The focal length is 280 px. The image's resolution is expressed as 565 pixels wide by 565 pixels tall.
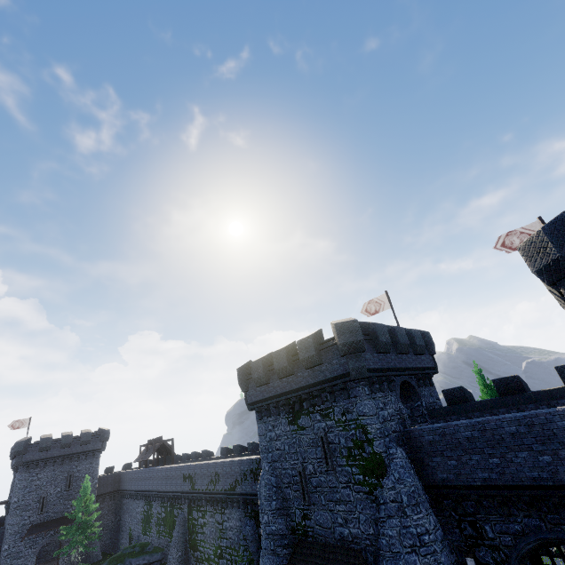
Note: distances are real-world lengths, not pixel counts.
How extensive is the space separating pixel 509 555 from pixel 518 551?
2.04ft

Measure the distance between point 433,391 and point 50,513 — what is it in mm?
53647

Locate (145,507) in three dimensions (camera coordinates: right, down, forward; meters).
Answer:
(-19.23, 31.86, 39.73)

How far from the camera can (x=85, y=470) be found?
4419 centimetres

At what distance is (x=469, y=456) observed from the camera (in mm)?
13550

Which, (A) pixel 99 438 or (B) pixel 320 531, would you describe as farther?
(A) pixel 99 438

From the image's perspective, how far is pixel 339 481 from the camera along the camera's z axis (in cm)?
1527

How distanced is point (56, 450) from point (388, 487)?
51.4 m

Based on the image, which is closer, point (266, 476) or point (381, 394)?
point (381, 394)

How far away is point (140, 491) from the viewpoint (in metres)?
40.9

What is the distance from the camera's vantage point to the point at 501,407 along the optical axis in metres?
15.8

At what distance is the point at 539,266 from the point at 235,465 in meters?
27.1

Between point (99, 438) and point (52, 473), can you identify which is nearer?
point (52, 473)

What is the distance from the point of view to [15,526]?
37363mm

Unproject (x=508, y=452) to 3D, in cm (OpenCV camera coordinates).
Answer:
(1003, 762, 1255)

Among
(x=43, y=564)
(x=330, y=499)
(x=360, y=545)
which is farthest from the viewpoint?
(x=43, y=564)

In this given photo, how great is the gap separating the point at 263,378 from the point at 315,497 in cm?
747

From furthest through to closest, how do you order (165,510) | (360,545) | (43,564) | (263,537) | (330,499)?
(43,564), (165,510), (263,537), (330,499), (360,545)

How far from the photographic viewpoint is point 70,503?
41546 millimetres

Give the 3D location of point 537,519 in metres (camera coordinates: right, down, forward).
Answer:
(10.71, 9.99, 11.84)

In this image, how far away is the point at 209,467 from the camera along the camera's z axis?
2911cm

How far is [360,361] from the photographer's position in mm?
15477

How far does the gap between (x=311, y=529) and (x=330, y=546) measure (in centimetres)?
152
